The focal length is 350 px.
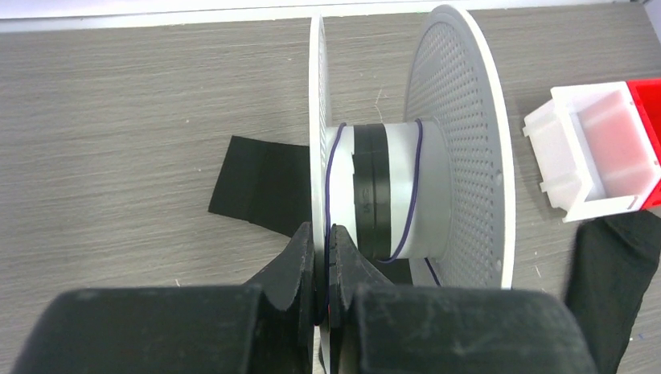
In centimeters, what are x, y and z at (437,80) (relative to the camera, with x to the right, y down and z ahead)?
(5.5, -5.5, 17.9)

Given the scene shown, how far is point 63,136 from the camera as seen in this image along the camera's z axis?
441 millimetres

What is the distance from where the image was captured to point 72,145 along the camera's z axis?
1.444 feet

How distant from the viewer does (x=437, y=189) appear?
0.17 metres

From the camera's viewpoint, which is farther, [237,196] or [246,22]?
[246,22]

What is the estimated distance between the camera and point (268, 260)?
43.8 cm

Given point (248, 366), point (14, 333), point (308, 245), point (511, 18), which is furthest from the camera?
point (511, 18)

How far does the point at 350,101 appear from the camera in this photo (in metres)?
0.52

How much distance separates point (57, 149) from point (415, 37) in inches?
21.21

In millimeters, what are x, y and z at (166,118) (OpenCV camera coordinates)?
(-223, -93, 468)

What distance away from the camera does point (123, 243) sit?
418mm

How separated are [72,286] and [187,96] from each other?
0.28m

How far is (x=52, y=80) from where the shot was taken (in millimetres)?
459

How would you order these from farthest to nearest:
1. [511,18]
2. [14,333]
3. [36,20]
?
[511,18] > [36,20] > [14,333]

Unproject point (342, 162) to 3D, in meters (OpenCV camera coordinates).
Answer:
(0.006, -0.012, 0.181)

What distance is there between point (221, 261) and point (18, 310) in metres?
0.23

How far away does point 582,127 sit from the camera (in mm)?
556

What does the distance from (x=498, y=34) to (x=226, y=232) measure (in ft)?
1.80

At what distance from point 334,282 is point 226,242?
14.92 inches

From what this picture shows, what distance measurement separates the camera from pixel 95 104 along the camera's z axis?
459 mm

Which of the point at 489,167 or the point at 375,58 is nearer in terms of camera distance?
the point at 489,167

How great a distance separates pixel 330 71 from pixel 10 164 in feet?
1.43

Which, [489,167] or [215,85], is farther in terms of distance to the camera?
[215,85]
